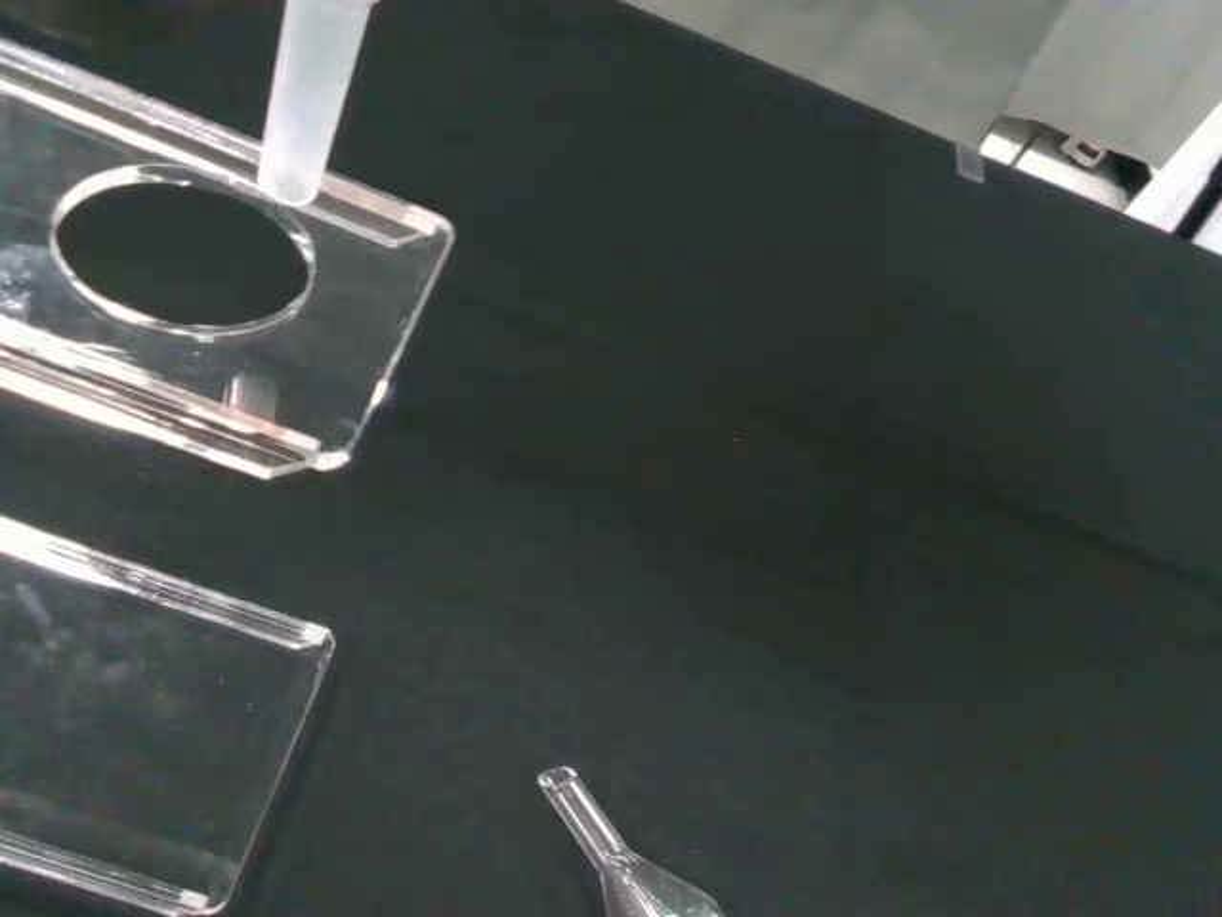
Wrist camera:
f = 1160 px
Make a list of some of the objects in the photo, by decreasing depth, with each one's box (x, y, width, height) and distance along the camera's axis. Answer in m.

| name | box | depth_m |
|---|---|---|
| clear plastic stand | [0, 518, 334, 397] | 0.348 |
| clear plastic stand | [0, 42, 453, 436] | 0.205 |

